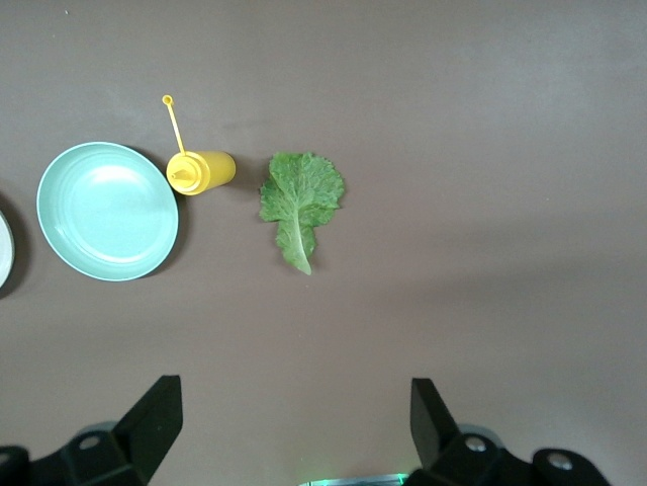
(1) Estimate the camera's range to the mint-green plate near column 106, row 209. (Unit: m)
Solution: 0.568m
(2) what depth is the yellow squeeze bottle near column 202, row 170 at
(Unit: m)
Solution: 0.421m
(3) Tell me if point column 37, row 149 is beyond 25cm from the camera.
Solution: Yes
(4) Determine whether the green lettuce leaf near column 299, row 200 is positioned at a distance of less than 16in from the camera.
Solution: No
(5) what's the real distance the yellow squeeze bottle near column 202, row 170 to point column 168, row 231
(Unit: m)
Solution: 0.186m
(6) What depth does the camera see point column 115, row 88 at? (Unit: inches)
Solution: 21.1in
